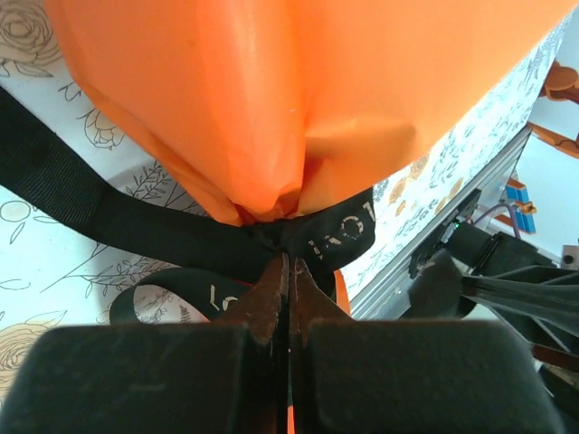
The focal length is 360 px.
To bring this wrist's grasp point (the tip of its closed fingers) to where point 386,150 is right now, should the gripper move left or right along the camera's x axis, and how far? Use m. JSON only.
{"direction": "right", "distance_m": 0.030}

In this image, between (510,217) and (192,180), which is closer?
(192,180)

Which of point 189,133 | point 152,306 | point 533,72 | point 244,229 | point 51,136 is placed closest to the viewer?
point 189,133

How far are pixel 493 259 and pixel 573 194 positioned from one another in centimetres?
35.7

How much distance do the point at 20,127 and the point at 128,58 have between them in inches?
2.43

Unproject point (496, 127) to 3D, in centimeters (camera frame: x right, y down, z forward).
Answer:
(31.0, -13.3, 51.8)

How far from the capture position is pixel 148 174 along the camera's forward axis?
16.0cm

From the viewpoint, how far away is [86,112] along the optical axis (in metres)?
0.129

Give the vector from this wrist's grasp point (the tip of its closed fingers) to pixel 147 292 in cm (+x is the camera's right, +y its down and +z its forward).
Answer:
(-7.8, 2.3, 4.6)

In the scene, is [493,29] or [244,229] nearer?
[493,29]

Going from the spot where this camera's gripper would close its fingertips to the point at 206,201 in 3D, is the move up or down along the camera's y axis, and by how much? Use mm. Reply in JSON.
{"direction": "up", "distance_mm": 25}

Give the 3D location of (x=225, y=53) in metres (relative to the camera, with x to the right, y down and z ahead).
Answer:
(-0.014, -0.037, 0.079)

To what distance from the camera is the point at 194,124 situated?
9.5cm

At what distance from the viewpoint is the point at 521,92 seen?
522mm

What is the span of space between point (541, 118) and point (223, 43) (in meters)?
0.804

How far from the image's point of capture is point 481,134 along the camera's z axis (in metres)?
0.483

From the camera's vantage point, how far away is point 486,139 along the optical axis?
1.673ft

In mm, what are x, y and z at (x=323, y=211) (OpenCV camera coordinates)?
(15, -3, 144)

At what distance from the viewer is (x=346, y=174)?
0.122 meters

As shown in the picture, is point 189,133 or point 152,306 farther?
point 152,306

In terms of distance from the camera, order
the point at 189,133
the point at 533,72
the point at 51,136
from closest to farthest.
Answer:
1. the point at 189,133
2. the point at 51,136
3. the point at 533,72

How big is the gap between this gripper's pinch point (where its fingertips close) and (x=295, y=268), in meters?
0.020

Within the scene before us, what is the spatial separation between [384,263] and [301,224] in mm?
350

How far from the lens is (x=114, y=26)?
7.7cm

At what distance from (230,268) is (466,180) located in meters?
0.503

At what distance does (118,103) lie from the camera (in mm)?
96
